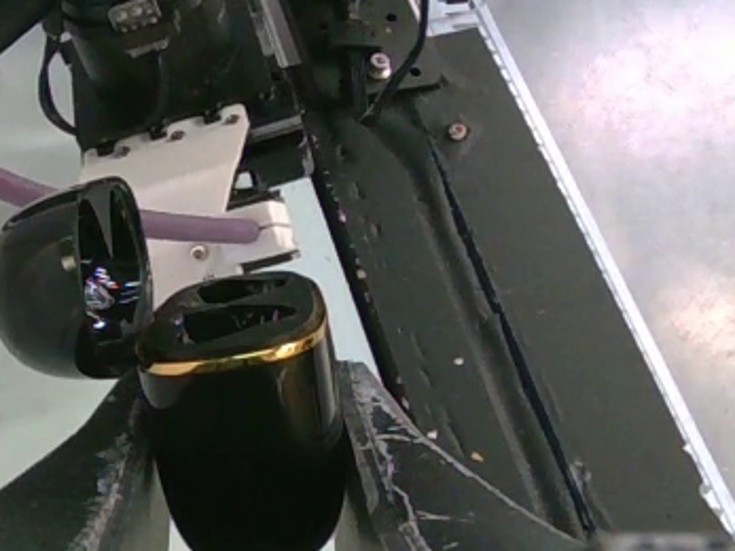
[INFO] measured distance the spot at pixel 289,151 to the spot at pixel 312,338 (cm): 22.8
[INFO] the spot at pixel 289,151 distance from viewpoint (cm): 32.9
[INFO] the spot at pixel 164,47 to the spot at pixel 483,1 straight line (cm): 28.7
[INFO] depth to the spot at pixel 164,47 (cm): 30.5
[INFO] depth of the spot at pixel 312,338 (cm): 10.8
